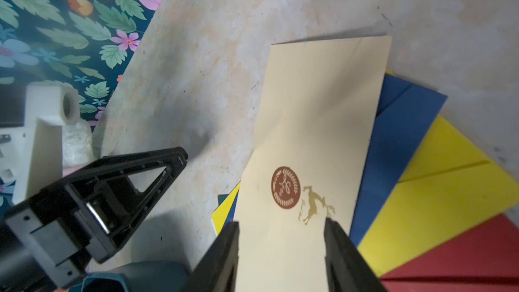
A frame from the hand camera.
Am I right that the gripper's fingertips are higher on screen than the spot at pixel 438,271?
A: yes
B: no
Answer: A: yes
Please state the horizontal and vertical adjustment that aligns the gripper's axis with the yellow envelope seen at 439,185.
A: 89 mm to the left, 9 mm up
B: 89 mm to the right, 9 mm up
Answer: B: 89 mm to the right, 9 mm up
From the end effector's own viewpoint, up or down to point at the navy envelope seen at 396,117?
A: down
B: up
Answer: B: up
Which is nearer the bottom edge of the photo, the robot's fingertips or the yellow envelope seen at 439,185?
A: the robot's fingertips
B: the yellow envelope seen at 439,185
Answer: A: the robot's fingertips
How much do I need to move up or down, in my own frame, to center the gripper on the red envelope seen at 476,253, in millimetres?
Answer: 11 mm down.
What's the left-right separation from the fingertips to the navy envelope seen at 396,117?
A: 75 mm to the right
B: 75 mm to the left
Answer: A: 75 mm to the right
